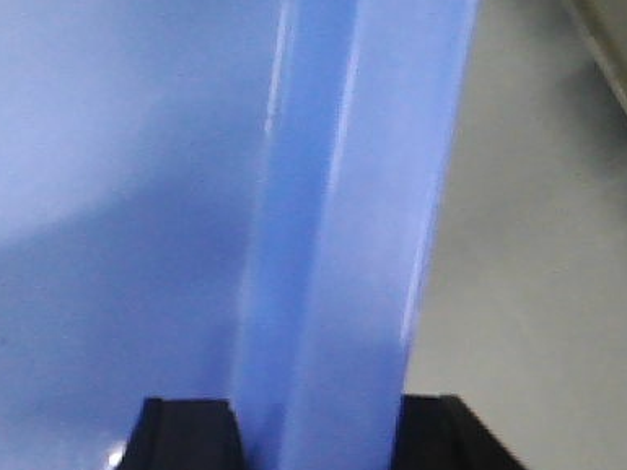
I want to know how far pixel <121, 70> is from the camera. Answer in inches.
Pixel <121, 70> sits about 5.9 in away.
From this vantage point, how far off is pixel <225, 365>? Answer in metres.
The camera is 0.164 m from pixel <225, 365>.
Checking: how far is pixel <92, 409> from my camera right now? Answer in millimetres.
It's about 151 mm away.
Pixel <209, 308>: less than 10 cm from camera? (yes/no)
no
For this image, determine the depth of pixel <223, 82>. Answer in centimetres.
The camera is 15.2 cm from pixel <223, 82>.
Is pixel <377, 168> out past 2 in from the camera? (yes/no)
yes
